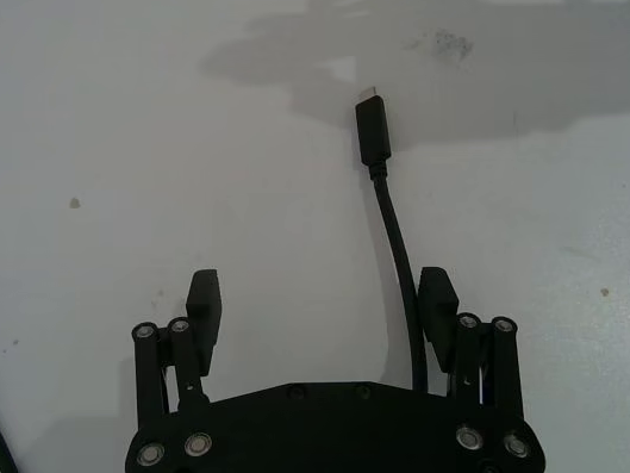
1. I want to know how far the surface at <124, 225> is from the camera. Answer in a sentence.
In this image, the depth of the surface at <124, 225> is roughly 0.212 m.
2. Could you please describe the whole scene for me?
A black cable with a metal-tipped connector lies on a pale, slightly marked surface. A black two-fingered gripper reaches in from the bottom of the view, and soft shadows fall across the top.
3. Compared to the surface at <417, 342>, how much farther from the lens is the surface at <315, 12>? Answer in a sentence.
Along the optical axis, the surface at <315, 12> is offset behind the surface at <417, 342> by 0.066 m.
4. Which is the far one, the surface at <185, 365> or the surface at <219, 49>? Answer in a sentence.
Of the surface at <185, 365> and the surface at <219, 49>, the one sitting further away is the surface at <219, 49>.
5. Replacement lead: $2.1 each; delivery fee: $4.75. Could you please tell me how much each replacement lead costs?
$2.1
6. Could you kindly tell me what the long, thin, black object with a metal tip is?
A cable with a plug.
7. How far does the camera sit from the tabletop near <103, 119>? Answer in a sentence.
The tabletop near <103, 119> has a depth from the camera of 0.228 m.
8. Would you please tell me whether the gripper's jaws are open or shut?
They are open.
